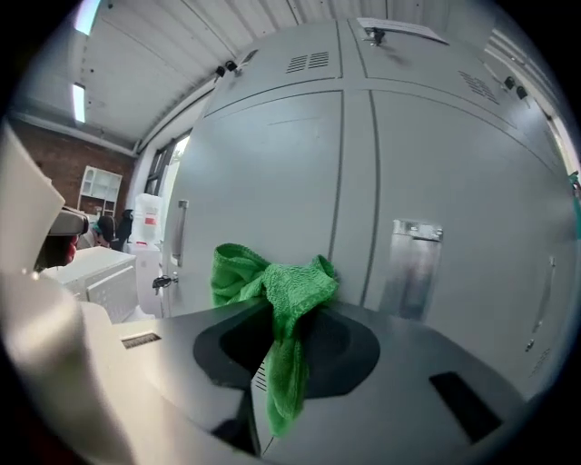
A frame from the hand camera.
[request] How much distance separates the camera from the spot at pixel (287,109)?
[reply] 13.2 centimeters.
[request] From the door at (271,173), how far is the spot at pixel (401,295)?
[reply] 15.4 centimeters.
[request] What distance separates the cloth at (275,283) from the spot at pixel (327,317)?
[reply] 4.2 centimeters.
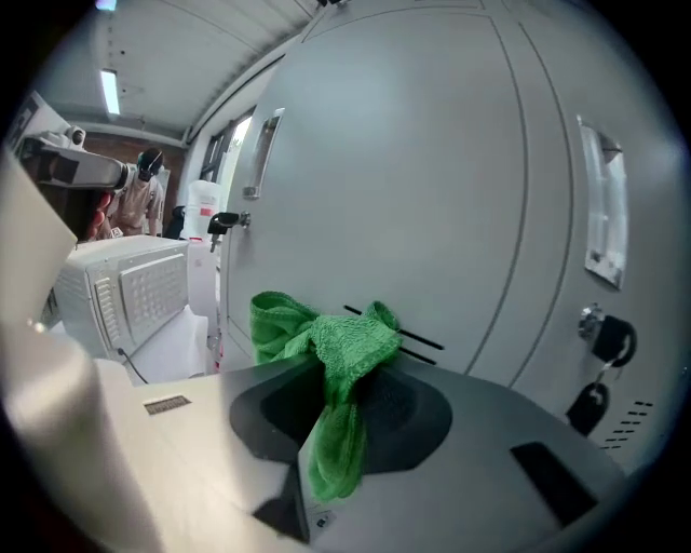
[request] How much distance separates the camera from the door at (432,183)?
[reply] 7.3 centimeters.
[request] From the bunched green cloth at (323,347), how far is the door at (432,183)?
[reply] 10.8 centimeters.
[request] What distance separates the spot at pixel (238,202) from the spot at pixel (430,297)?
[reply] 21.7 centimeters.
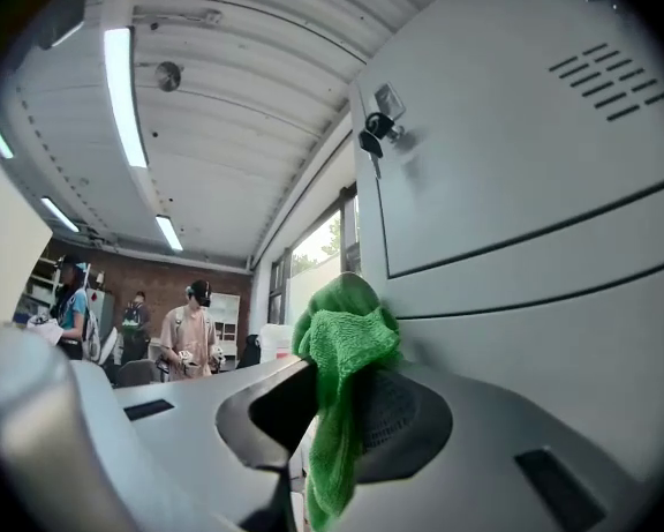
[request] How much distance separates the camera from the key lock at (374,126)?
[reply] 13.5 centimeters.
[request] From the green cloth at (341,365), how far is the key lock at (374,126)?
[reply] 19.1 centimeters.
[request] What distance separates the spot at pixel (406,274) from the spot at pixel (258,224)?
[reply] 305.0 centimeters.
